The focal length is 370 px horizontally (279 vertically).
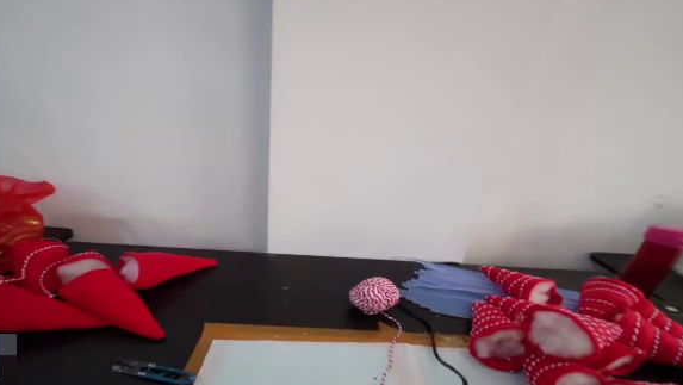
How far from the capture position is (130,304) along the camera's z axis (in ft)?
1.686

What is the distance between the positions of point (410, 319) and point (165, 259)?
0.421 metres

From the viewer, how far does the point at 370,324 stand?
556 mm

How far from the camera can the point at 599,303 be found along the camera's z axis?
1.925 ft

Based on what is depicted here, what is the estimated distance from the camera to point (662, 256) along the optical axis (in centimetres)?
69.3

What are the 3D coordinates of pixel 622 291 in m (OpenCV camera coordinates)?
(0.470, 0.221, 0.601)

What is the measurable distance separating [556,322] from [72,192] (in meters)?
0.906

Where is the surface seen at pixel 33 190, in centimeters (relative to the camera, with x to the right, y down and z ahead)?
(-57.2, -0.2, 70.1)

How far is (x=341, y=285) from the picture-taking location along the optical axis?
27.41 inches

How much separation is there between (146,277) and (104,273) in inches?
2.29

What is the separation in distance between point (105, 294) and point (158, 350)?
14.1cm

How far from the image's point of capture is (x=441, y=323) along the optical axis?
0.565 meters

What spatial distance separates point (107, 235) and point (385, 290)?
0.631 metres

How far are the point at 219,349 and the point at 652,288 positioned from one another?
2.745 feet

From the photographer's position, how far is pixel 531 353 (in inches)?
18.37

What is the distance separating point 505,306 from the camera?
1.848 feet

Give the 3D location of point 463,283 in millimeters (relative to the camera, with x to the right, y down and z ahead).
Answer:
(229, 229, 683)

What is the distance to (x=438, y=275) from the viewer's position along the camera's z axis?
710mm
